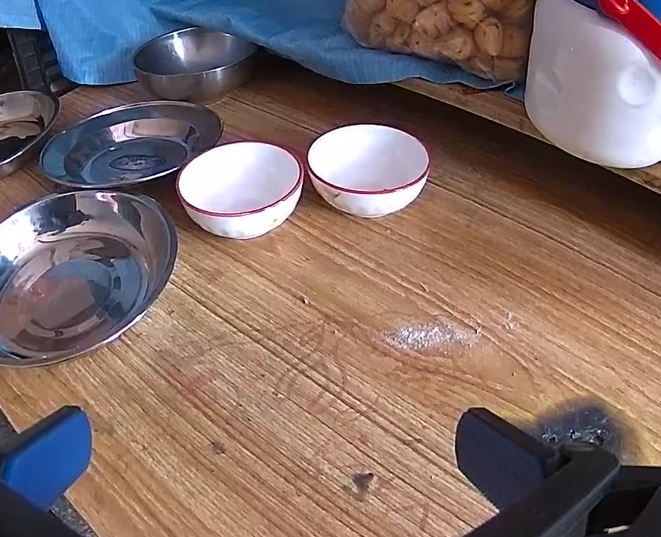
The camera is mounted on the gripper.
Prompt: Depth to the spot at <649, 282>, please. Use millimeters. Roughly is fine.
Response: approximately 326mm

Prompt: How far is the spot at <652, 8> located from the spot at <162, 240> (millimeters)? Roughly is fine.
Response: approximately 319mm

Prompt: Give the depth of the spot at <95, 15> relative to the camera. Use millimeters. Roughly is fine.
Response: approximately 527mm

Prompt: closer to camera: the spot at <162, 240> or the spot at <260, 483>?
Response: the spot at <260, 483>

